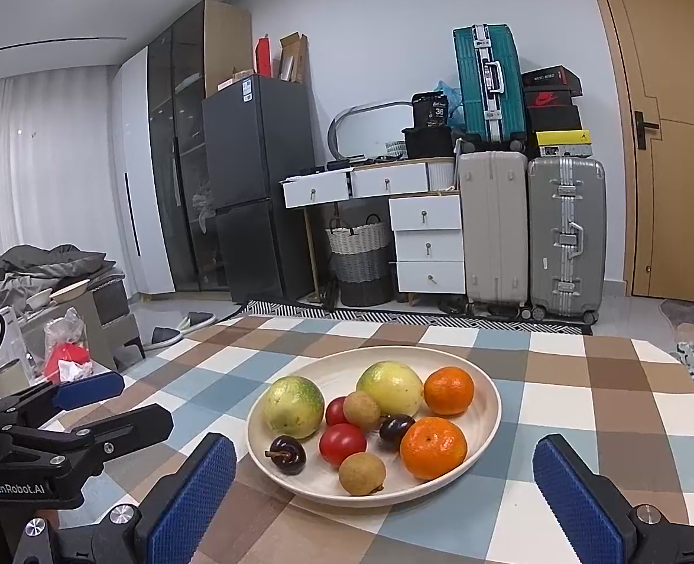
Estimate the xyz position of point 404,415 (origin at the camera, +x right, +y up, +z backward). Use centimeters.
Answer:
(4.0, -9.3, -24.0)

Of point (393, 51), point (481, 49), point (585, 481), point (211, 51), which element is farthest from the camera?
point (211, 51)

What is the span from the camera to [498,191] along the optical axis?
4.854 feet

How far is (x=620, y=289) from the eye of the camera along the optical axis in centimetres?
169.2

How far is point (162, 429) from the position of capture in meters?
0.150

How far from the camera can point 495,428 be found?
20.6 centimetres

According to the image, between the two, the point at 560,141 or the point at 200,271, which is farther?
the point at 200,271

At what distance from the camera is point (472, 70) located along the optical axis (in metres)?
1.423

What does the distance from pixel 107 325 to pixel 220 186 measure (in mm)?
1146

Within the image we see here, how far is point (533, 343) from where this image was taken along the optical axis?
1.194ft

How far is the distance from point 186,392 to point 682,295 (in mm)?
2478

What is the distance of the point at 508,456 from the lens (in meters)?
0.211

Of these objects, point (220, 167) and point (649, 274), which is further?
point (220, 167)

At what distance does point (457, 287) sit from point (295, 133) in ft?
4.717

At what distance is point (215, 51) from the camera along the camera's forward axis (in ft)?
7.116

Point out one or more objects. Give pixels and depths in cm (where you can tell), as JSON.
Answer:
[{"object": "checked tablecloth", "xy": [574, 401], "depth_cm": 25.2}, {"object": "white plate", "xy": [477, 449]}]

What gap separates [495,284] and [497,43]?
3.906 feet

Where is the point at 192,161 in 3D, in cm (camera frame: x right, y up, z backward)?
(-118.0, 94.6, -248.4)
